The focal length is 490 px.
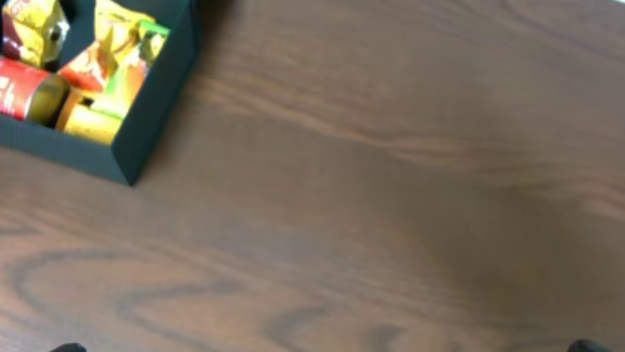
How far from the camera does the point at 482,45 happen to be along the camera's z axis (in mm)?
618

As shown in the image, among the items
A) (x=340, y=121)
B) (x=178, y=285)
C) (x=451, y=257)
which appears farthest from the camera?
(x=340, y=121)

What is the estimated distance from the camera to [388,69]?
581 millimetres

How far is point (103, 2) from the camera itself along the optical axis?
1.668 feet

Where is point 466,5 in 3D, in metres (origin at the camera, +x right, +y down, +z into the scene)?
(0.202, -0.224, 0.645)

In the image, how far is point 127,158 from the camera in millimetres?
441

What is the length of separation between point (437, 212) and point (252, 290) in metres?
0.209

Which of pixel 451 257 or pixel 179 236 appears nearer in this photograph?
pixel 179 236

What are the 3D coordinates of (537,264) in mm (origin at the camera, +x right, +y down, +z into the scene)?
(237, 93, 500)

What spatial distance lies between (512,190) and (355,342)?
9.72 inches

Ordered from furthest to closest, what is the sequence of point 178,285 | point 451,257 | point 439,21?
point 439,21, point 451,257, point 178,285

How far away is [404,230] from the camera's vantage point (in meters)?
0.495

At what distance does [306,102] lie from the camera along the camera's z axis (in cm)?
54.4

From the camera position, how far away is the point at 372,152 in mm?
529

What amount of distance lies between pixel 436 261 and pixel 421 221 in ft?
0.146

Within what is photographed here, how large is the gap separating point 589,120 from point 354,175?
0.316 metres

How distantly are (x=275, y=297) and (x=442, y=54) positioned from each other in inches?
14.27

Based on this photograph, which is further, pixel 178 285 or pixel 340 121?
pixel 340 121

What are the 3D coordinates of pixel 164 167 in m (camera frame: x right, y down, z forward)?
(-0.148, -0.008, 0.487)

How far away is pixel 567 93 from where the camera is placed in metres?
0.607

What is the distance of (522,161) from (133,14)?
1.488 feet

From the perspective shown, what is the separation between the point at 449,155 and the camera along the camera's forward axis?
541 mm
